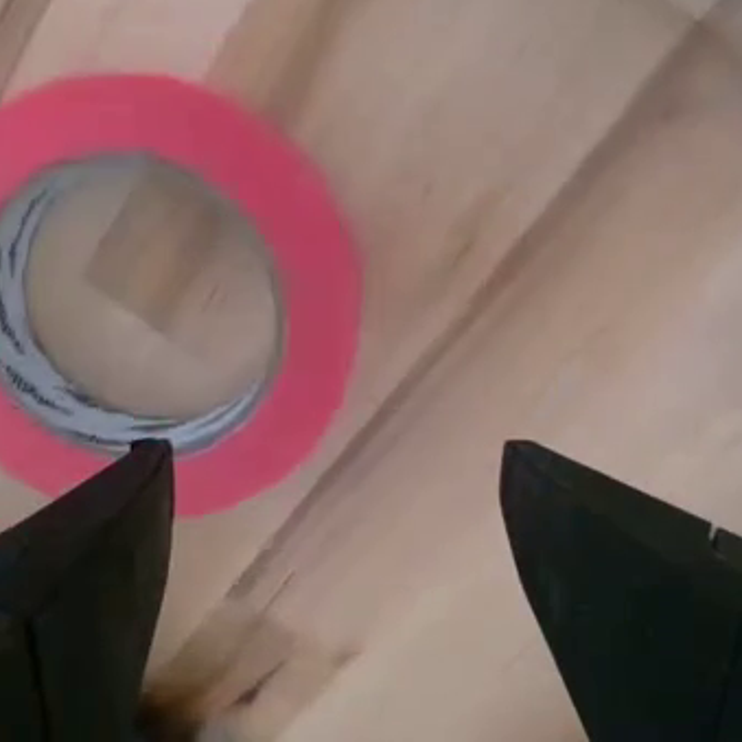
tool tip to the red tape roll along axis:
8.6 cm
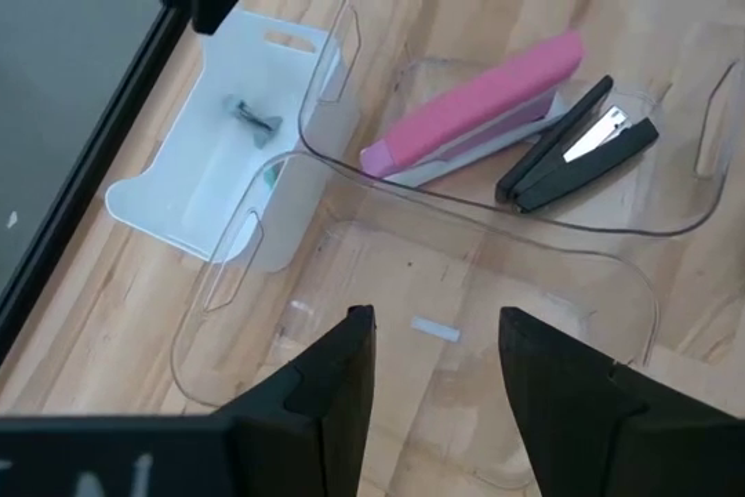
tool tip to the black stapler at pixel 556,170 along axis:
24.8 cm
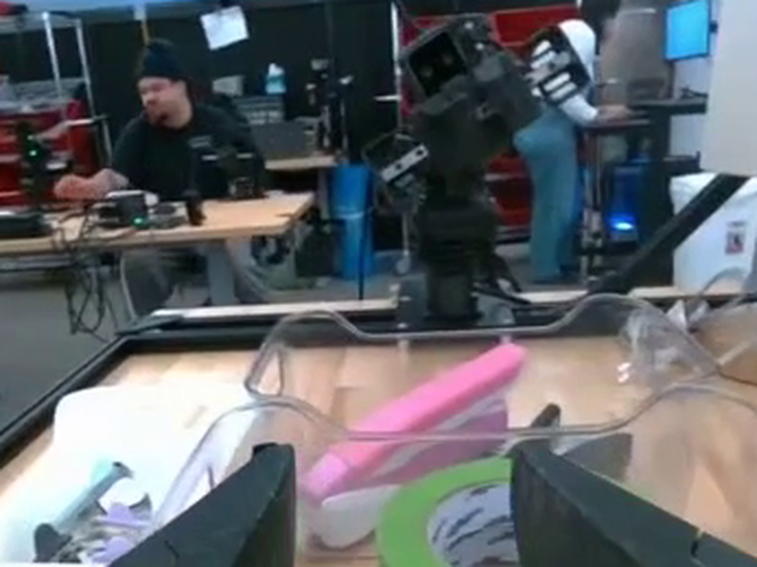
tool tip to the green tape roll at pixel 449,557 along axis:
15.8 cm
